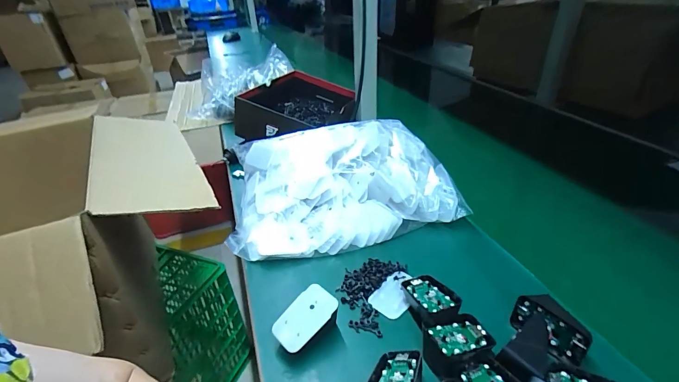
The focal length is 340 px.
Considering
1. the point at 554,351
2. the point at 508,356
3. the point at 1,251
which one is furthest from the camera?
the point at 1,251

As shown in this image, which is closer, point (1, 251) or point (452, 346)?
point (452, 346)

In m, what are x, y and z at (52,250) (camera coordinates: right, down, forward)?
(-0.381, 0.079, 0.453)

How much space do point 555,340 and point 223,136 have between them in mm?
853

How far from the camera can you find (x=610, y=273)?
2.017 ft

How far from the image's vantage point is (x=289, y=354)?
36.6 cm

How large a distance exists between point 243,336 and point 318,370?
81.4cm

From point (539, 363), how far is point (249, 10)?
277.6 cm

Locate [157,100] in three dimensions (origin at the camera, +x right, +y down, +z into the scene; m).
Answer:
(-1.223, -0.606, 2.299)

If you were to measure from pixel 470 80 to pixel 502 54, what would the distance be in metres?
0.14

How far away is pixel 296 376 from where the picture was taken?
348 mm

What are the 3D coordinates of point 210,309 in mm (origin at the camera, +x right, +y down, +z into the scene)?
(-374, 346, 995)

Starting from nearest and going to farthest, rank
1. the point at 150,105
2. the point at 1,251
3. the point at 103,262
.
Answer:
the point at 1,251, the point at 103,262, the point at 150,105

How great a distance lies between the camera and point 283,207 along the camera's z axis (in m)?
0.50

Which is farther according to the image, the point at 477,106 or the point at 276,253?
the point at 477,106

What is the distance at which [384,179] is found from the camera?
1.734ft

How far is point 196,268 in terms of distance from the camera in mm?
940

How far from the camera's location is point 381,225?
502mm

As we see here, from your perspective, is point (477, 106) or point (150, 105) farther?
point (150, 105)

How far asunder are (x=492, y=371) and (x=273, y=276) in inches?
10.99

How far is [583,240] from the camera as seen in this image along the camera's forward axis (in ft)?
2.03

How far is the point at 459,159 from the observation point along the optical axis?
92.0 centimetres

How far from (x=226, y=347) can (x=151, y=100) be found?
1901mm
